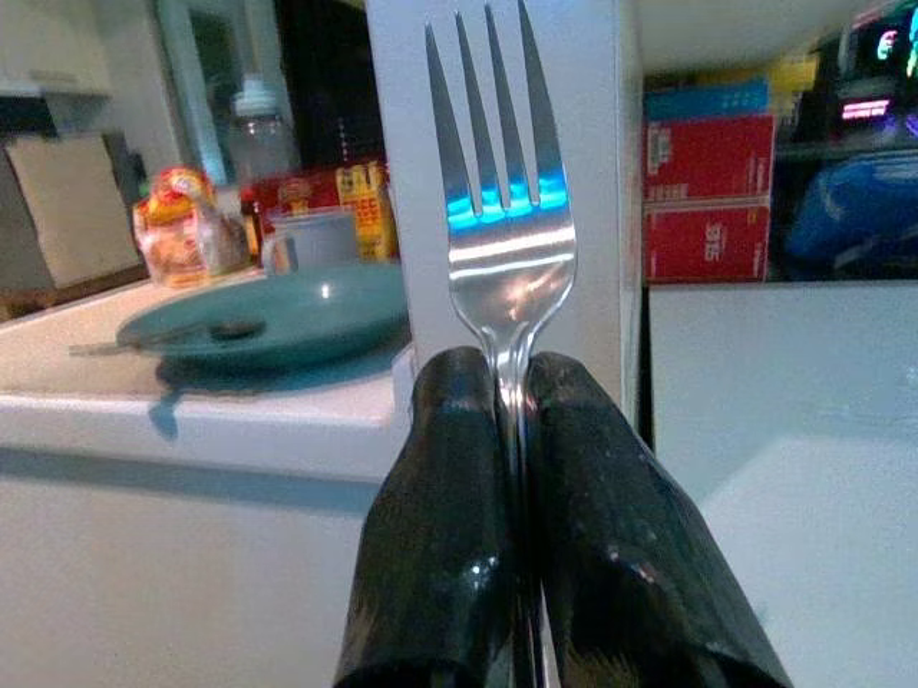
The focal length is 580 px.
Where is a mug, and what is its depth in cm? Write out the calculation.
Position in the image: (320, 237)
Endpoints: (263, 246), (354, 237)
Size in pixels = sqrt((354 - 263)^2 + (246 - 237)^2) = 91 px
Actual size ≈ 8.6 cm
Depth = focal length * actual size / size in pixels = 580 * 8.6 / 91 = 54.8 cm
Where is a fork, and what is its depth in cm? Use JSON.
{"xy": [511, 254], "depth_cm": 11.3}
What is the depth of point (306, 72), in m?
0.824
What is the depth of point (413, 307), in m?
0.255
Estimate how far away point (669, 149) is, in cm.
70.8
